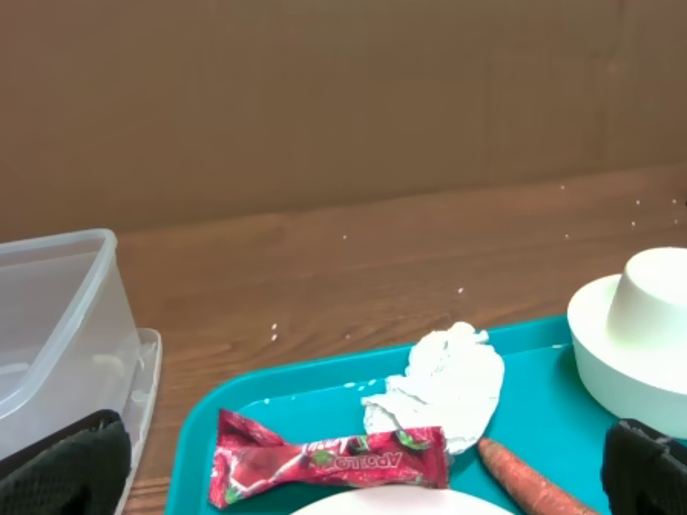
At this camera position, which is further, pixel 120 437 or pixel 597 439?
pixel 597 439

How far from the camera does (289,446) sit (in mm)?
267

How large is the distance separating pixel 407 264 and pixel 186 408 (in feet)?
0.751

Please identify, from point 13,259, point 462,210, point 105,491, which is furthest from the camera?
point 462,210

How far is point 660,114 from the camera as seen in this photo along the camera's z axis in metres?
0.583

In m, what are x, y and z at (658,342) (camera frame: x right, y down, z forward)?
(0.168, 0.045, 0.256)

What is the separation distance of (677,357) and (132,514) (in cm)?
30.6

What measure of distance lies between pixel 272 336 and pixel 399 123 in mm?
309

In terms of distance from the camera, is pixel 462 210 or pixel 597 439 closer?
pixel 597 439

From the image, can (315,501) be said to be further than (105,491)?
Yes

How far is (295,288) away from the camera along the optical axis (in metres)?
0.455

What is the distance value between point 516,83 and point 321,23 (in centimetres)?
22.8

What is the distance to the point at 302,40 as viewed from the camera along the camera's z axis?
53.1 centimetres

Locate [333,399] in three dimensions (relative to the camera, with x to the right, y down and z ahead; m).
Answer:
(-0.006, 0.094, 0.330)

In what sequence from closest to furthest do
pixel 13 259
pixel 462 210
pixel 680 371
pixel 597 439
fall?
pixel 680 371 < pixel 597 439 < pixel 13 259 < pixel 462 210

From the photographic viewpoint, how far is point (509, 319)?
14.81 inches

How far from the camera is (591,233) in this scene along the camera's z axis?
0.470 meters

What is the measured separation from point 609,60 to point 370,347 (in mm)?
444

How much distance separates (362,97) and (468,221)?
0.185 meters

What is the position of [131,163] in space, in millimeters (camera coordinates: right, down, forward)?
(-247, -110, 593)

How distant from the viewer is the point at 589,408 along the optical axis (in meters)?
0.291

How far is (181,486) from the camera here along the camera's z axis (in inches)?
10.65

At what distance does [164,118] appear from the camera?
568 millimetres
